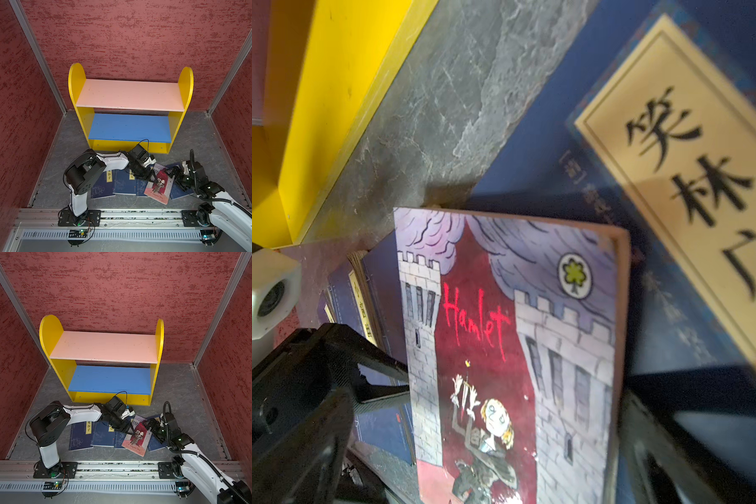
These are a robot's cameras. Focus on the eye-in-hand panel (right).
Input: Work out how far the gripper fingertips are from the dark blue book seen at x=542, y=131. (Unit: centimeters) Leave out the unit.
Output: 9.0
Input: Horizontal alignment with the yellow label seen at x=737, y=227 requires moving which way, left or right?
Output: right
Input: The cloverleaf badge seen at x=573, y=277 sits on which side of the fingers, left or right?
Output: right
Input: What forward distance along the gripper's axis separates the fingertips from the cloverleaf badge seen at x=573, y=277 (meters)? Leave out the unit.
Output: 0.011
